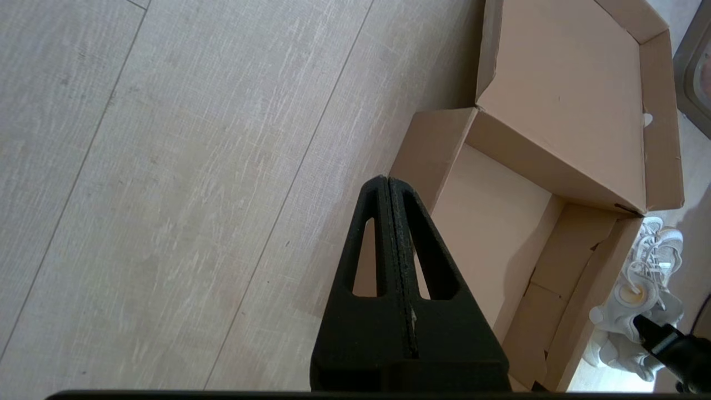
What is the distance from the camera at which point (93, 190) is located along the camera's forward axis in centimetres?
38.2

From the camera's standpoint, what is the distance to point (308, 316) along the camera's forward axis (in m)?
0.493

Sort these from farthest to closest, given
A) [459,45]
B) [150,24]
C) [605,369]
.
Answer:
1. [605,369]
2. [459,45]
3. [150,24]

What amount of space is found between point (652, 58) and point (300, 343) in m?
0.706

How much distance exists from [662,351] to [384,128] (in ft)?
1.734

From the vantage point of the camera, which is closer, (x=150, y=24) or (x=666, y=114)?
(x=150, y=24)

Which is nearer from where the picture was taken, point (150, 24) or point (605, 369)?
point (150, 24)

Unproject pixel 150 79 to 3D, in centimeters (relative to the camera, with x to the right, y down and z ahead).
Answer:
(-21.9, -13.4, 38.3)

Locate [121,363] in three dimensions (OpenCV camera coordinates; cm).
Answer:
(-27.2, 18.5, 41.9)

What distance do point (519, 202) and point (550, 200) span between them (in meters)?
0.067

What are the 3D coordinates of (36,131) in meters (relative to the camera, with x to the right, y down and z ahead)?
(-0.317, -0.073, 0.357)

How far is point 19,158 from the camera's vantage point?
35.6 centimetres

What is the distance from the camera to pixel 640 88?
575mm

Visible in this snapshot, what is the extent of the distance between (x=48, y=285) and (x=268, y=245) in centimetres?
23.2

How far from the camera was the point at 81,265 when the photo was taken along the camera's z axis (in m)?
0.390

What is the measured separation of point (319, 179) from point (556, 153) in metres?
0.291

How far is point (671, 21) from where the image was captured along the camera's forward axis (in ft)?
2.100

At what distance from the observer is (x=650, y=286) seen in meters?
0.553

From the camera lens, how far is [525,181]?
0.579m

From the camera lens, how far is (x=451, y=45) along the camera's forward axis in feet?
1.630

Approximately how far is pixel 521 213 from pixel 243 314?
450mm

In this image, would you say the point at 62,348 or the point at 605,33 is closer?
the point at 62,348

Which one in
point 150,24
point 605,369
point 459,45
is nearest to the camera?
point 150,24
